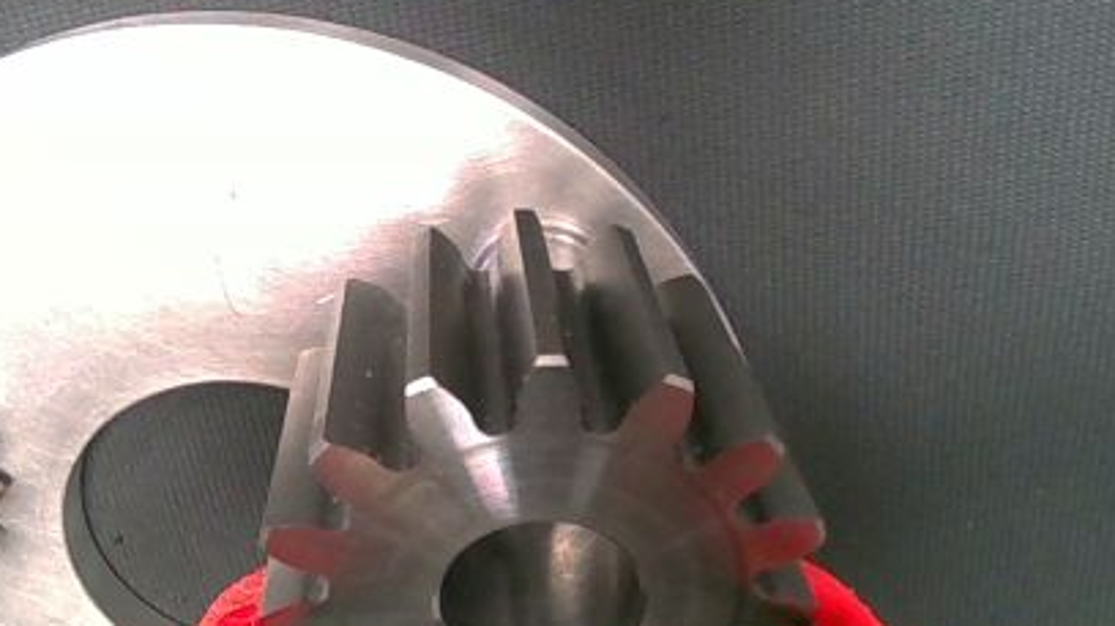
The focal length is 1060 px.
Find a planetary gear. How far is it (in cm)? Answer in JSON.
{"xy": [509, 572], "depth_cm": 8.7}
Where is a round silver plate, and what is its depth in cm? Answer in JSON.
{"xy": [132, 209], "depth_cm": 11.9}
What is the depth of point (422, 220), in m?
0.119
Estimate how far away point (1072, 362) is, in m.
0.132
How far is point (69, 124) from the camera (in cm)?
11.6
